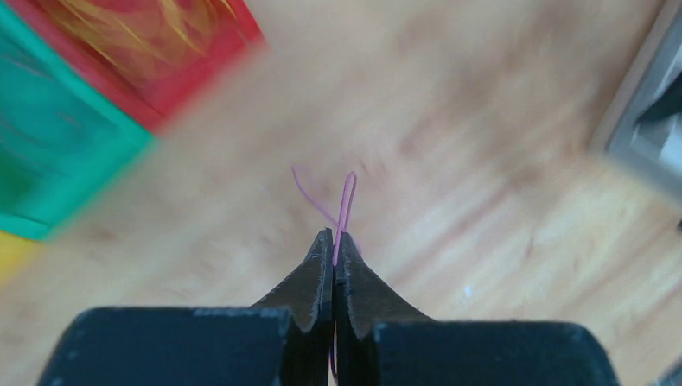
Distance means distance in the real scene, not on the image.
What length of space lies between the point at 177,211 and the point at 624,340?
0.471 meters

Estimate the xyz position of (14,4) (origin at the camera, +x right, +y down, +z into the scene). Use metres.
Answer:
(-0.214, -0.123, 0.240)

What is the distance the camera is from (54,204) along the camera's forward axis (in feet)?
0.904

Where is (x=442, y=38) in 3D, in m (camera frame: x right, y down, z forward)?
(0.097, -0.149, 0.360)

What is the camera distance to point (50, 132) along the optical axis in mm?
316

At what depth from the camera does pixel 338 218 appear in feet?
1.154

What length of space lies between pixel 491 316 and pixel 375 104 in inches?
9.44

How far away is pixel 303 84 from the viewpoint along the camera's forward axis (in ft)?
1.131

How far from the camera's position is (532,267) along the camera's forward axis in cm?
37.7

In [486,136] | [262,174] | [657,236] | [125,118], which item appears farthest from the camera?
[657,236]

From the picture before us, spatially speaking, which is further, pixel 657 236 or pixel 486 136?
pixel 657 236

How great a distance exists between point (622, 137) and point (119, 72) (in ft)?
1.498

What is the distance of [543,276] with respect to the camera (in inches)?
14.91

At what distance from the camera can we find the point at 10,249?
275 millimetres

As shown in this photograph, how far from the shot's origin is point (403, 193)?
0.359 metres

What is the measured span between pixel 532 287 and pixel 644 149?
6.78 inches

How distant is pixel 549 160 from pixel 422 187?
0.136 metres

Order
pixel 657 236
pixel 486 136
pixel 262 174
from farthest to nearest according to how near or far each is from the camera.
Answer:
pixel 657 236 > pixel 486 136 > pixel 262 174

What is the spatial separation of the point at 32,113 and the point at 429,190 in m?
0.358

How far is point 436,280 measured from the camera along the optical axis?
1.197 feet

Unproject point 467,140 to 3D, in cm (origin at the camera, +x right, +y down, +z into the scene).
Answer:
(12.3, -5.1, 36.6)

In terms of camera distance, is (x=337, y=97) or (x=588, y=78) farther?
(x=588, y=78)

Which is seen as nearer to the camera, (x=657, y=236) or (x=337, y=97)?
(x=337, y=97)
